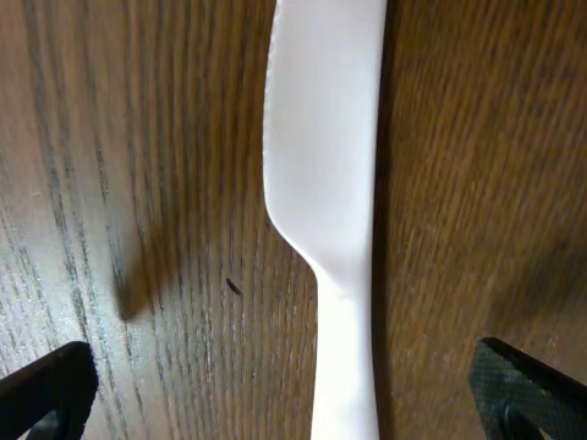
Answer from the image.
How far does the camera sit from the spot at 217,51? Reply in plain English.
The estimated depth of the spot at 217,51 from the camera is 7.4cm.
How far does the camera sit from the spot at 520,54? Reply in plain English.
The distance between the lens and the spot at 520,54 is 7.4cm.
What distance separates the spot at 579,416 from the camera? Reply in plain English.
Measured from the camera, the spot at 579,416 is 6.3cm away.
